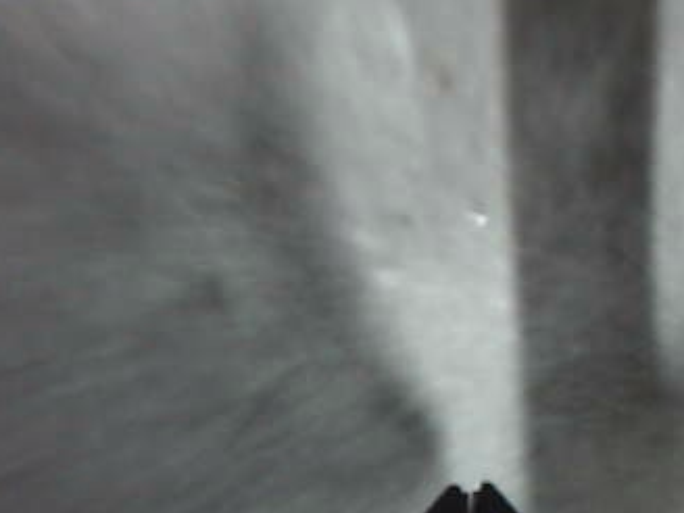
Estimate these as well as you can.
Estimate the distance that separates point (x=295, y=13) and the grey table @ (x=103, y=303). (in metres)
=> 0.040
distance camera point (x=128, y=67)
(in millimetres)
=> 104
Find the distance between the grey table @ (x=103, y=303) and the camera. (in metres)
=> 0.104
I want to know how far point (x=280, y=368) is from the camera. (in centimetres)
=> 11.7
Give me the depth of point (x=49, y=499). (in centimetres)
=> 10.3
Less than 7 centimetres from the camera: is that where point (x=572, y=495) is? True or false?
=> false
